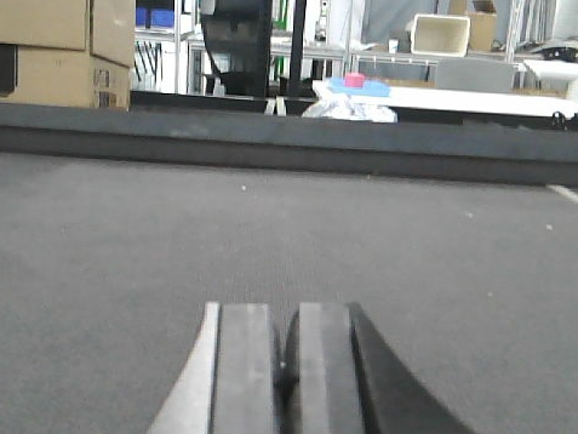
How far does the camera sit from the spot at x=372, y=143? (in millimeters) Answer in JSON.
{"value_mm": 1206}

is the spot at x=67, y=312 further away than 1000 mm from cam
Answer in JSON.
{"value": false}

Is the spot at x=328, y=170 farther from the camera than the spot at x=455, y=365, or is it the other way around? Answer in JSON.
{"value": "spot at x=328, y=170"}

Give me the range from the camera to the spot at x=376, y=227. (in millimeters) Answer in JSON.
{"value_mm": 871}

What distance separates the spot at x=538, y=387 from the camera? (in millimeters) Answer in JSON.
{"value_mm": 428}

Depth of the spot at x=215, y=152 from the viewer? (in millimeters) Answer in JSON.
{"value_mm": 1163}

